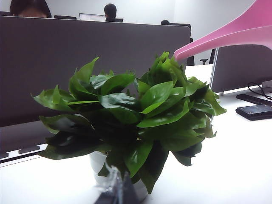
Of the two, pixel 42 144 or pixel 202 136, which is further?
pixel 42 144

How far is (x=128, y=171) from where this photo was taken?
0.261 metres

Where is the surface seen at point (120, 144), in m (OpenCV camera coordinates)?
(-0.024, 0.055, 0.250)

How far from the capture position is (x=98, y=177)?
0.359 meters

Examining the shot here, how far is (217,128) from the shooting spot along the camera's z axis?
0.700m

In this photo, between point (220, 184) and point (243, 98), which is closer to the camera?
point (220, 184)

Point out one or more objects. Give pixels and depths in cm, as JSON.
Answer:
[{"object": "plant", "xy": [140, 115], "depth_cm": 24.9}]

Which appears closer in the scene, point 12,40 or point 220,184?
point 220,184

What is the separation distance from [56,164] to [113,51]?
1.267 ft

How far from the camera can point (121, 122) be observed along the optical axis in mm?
238

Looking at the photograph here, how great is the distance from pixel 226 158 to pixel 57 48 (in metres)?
0.578

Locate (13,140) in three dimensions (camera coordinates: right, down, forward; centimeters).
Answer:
(-36.6, 10.9, 56.4)

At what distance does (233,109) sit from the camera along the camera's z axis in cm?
88.0

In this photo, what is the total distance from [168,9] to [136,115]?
17.889 feet

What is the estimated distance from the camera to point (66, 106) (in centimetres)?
21.7

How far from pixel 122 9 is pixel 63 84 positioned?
4.329 meters

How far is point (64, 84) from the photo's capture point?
2.023 ft

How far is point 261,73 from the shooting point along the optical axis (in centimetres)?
118.5
